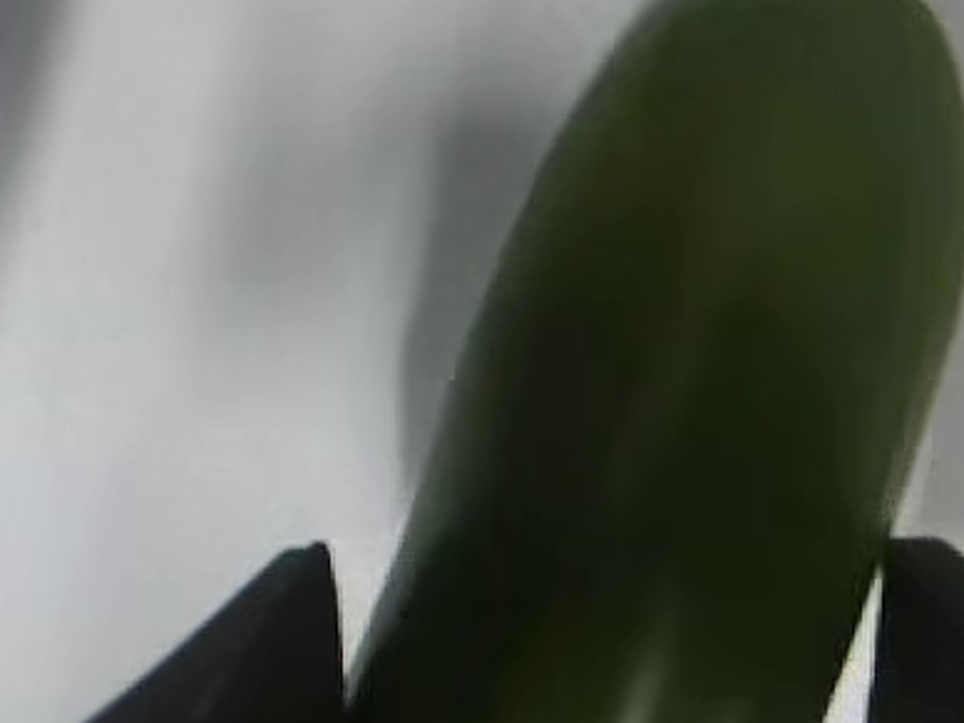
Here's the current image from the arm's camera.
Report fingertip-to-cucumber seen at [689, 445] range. 0.025 m.
